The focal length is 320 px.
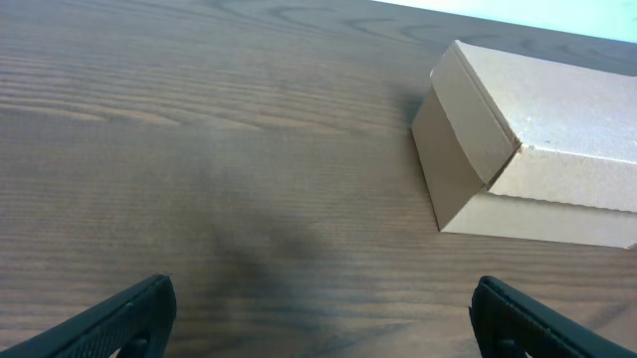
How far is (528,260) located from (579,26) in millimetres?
654

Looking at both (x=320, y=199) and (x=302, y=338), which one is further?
(x=320, y=199)

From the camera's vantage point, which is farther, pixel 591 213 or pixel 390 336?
pixel 591 213

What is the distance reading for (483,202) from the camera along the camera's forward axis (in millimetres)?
237

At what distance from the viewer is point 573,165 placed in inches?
7.82

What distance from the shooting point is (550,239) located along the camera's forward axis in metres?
0.287

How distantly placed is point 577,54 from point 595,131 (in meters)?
0.514

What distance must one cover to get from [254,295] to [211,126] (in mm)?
162

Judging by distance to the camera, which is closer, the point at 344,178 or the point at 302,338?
the point at 302,338

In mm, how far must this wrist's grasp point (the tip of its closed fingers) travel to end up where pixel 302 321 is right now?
125

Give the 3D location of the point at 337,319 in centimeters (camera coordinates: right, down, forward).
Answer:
(1.1, 9.2, 21.1)

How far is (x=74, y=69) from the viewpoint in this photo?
1.020 feet

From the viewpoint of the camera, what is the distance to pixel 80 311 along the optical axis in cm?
18.6

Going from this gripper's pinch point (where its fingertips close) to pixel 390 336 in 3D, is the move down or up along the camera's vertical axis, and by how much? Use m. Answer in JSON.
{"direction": "down", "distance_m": 0.069}

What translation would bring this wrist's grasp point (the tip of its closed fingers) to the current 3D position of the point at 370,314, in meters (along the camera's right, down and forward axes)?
(0.034, 0.057, 0.122)

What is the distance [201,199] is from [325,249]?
10.2 centimetres

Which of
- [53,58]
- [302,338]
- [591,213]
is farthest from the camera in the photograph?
[53,58]

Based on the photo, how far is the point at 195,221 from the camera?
0.770ft

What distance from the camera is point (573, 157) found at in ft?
0.638

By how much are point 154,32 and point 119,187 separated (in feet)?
0.750

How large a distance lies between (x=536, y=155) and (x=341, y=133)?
6.88 inches

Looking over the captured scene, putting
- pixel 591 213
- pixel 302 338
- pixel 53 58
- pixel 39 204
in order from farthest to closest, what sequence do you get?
pixel 53 58, pixel 591 213, pixel 39 204, pixel 302 338

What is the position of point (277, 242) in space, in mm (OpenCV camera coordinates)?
(-32, 46, 237)

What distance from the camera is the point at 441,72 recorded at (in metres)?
0.283

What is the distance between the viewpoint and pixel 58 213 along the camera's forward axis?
0.719 feet

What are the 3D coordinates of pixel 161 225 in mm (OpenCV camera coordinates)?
(-113, 32, 228)

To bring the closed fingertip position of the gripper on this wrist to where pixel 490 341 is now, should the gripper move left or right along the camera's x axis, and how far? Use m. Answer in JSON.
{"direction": "right", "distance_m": 0.046}
